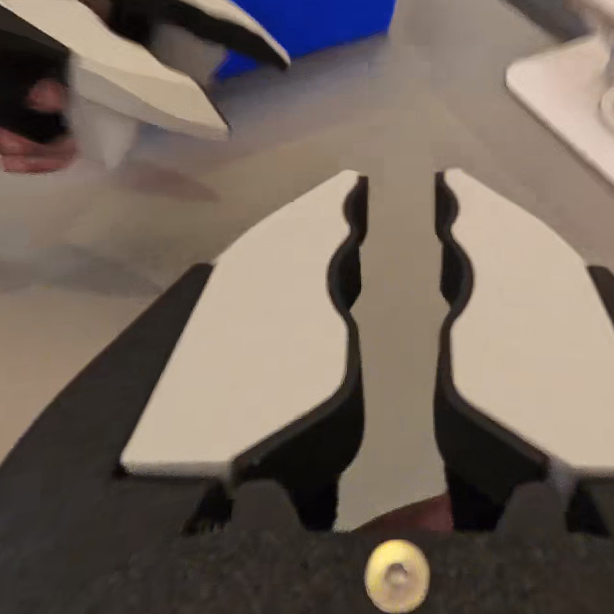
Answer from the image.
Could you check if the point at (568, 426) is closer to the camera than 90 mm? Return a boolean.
true
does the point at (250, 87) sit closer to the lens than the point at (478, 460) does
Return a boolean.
false
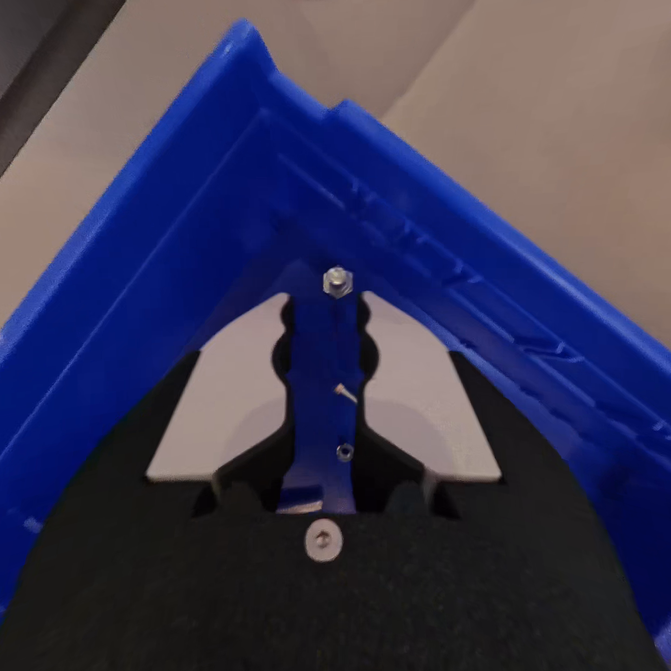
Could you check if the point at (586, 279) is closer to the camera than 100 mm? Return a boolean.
false
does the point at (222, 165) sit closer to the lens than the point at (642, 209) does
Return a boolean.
true
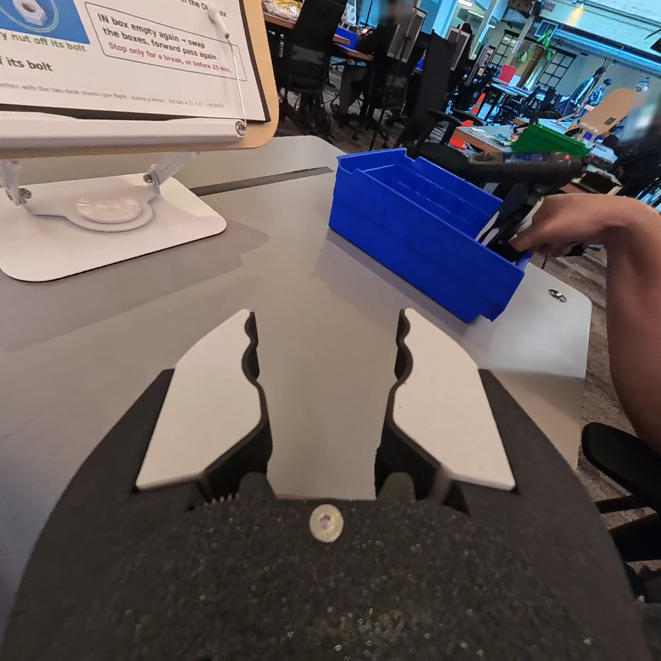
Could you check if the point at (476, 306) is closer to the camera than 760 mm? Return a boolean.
true
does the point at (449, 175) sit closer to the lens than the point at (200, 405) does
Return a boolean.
false
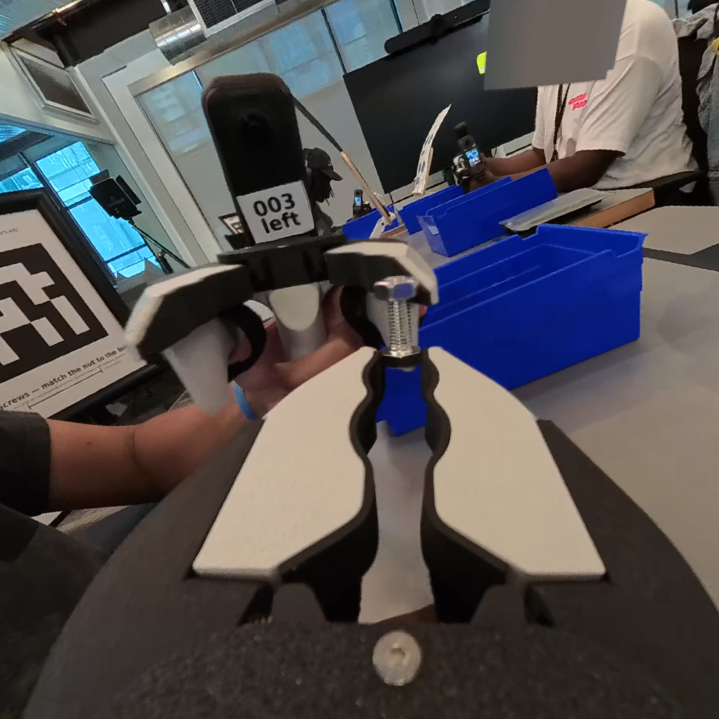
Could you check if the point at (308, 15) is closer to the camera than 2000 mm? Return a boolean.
false
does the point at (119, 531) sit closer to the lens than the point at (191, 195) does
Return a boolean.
true
